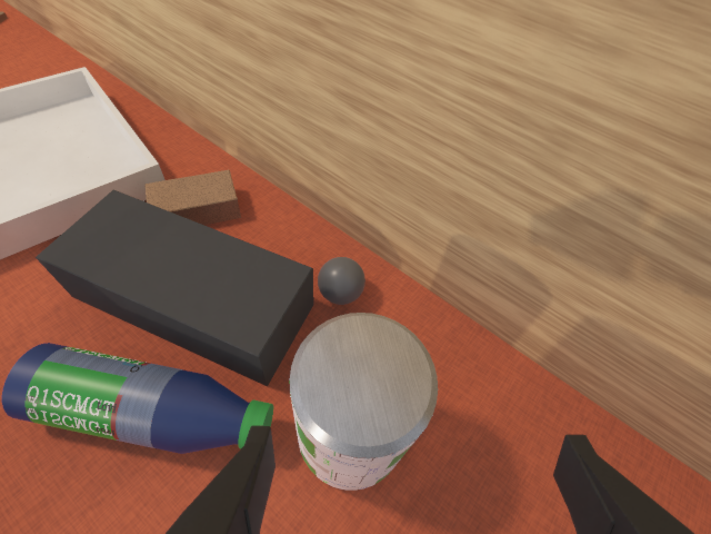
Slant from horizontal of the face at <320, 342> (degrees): 0
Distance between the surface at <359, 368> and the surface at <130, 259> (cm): 19.7
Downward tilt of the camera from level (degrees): 54
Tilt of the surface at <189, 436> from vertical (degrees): 36
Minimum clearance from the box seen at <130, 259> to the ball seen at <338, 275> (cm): 0.6
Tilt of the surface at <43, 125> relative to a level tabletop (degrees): 0
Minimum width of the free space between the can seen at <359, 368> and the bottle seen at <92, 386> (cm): 1.7
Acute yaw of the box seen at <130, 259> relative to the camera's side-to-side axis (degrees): 23
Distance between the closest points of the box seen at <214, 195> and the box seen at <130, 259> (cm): 0.6
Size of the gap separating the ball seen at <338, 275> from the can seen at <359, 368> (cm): 5.9
